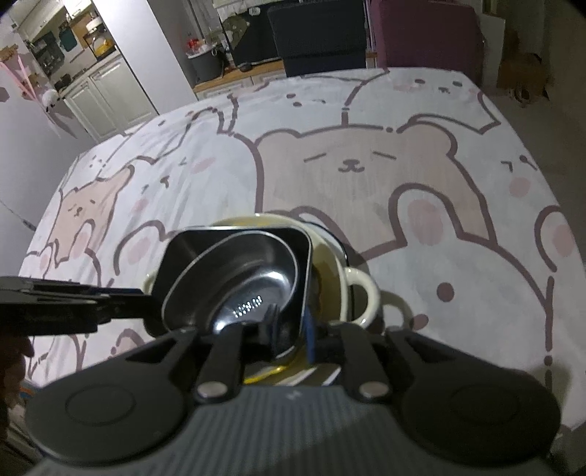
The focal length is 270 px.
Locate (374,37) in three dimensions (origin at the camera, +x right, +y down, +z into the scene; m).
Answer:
(0.554, -1.467, 1.386)

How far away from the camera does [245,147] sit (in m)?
0.433

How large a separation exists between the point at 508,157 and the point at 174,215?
530 millimetres

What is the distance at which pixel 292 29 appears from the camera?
854 millimetres

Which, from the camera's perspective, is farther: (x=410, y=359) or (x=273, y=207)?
(x=273, y=207)

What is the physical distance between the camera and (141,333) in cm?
30.1

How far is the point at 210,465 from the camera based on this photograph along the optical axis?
35 mm

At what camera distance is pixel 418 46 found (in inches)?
50.41

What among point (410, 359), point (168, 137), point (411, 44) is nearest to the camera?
point (410, 359)

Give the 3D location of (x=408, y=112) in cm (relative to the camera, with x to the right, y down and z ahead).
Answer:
(19.8, -23.7, 39.6)

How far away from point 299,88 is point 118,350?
0.581 meters

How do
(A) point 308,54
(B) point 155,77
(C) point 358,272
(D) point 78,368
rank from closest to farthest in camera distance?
(C) point 358,272, (D) point 78,368, (A) point 308,54, (B) point 155,77

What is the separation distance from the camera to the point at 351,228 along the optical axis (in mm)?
307

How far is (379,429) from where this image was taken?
0.144ft

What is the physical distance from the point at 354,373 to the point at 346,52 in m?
1.255

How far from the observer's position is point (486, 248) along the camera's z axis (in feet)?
0.831

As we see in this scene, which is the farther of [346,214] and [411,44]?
[411,44]

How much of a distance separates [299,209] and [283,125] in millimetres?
200

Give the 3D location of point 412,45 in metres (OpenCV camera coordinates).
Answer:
(0.785, -1.345, 1.282)

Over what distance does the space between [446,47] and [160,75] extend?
219.7 centimetres

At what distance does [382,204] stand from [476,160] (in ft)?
0.573

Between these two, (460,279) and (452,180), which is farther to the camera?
(452,180)

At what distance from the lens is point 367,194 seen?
1.073ft
